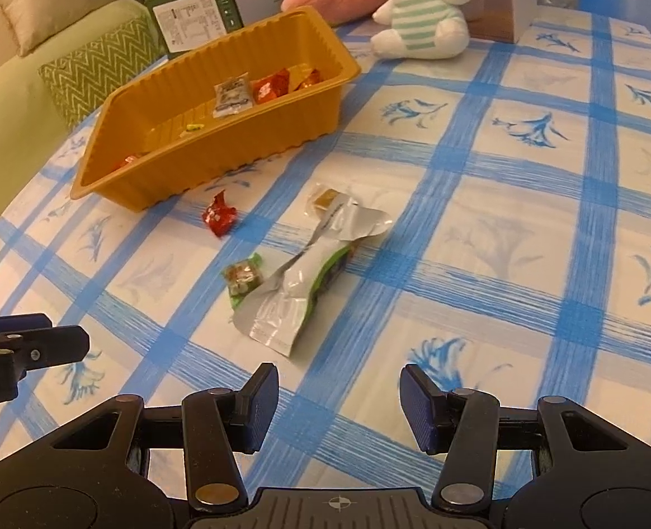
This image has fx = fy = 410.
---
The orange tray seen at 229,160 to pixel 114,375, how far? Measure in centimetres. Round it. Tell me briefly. Estimated: 20 cm.
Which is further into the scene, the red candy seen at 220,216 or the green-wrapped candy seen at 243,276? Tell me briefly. The red candy.
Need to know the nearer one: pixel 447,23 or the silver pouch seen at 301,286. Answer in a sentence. The silver pouch seen at 301,286 is nearer.
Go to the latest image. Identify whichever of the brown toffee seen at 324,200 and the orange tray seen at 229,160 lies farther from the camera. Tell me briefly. Looks like the orange tray.
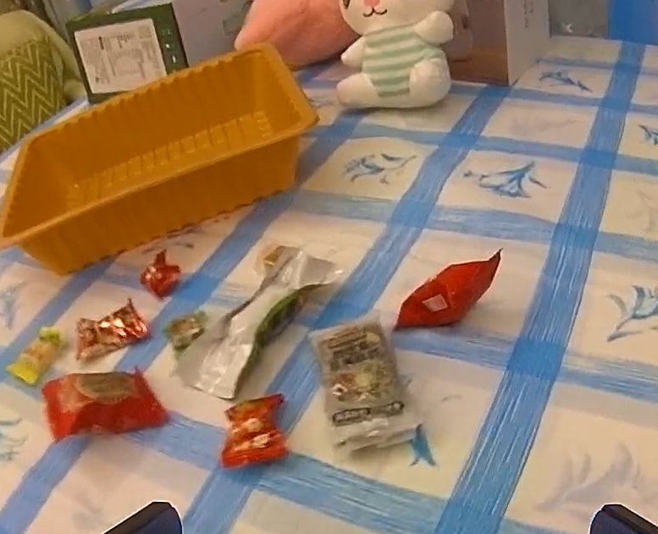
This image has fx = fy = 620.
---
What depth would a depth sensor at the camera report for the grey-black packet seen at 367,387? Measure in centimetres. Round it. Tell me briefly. Close to 32 cm.
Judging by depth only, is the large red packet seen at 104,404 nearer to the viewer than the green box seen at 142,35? yes
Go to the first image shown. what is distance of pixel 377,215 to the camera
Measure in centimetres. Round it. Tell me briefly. 27 cm.
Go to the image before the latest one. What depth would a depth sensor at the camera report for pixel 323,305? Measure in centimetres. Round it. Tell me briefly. Roughly 26 cm from the viewpoint.
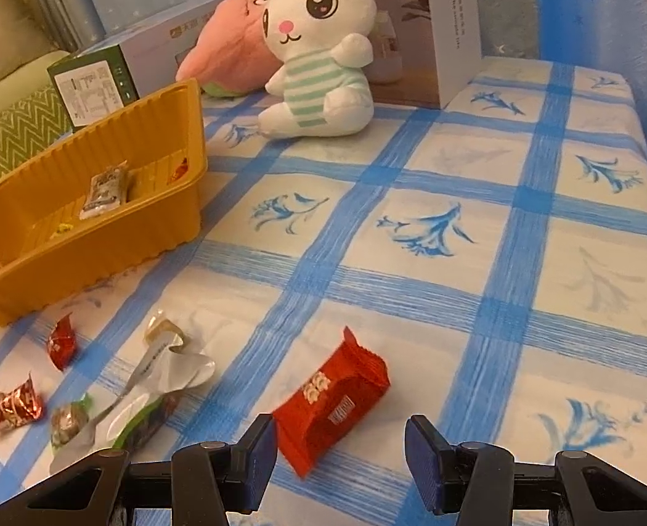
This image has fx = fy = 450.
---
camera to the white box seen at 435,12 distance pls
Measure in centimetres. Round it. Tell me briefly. Maybe 37 cm.
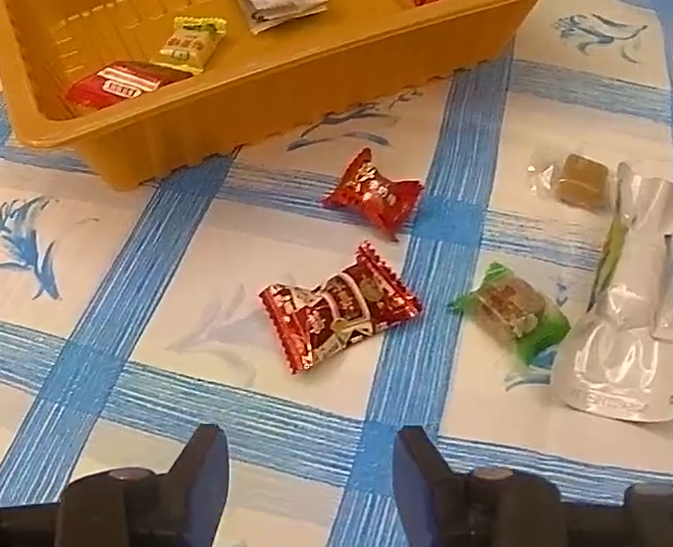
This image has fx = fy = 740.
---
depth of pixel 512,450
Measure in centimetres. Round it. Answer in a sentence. Its depth is about 25 cm.
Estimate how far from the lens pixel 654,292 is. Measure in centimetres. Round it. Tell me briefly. Somewhere near 26 cm.
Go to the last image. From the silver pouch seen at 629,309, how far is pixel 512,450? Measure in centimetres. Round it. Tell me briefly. 7 cm
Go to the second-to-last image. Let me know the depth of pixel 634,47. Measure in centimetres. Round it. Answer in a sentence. It's 42 cm away.
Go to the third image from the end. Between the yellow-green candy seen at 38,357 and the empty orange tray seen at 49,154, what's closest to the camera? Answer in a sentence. It looks like the yellow-green candy is nearer.
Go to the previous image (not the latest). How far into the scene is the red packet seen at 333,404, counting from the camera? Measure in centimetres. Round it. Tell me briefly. Somewhere near 19 cm.
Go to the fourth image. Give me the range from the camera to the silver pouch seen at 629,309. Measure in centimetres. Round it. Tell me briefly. Looks like 25 cm.
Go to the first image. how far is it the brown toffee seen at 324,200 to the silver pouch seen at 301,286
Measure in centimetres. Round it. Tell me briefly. Around 8 cm.
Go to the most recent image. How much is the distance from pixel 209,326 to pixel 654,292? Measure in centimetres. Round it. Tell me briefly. Somewhere around 17 cm.
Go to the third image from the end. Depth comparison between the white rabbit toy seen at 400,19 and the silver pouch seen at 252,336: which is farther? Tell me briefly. the white rabbit toy
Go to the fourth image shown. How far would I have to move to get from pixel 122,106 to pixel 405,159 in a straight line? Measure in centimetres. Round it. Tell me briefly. 13 cm or so.
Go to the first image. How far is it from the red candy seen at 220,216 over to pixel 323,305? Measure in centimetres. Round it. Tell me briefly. 12 cm
